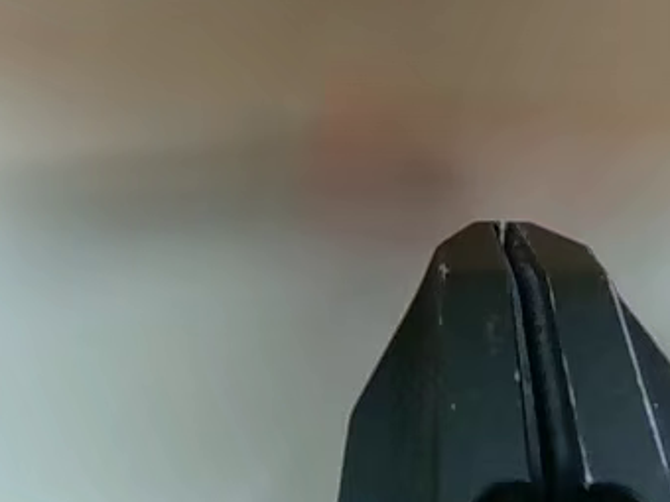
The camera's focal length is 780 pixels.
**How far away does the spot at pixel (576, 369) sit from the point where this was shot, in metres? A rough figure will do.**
0.06 m.

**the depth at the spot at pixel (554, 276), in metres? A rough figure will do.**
0.07 m.

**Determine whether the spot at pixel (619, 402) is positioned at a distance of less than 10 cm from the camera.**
Yes.

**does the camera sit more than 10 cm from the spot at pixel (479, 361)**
No.

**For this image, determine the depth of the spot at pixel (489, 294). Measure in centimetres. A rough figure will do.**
7 cm.

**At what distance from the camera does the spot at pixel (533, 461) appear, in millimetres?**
59 mm.

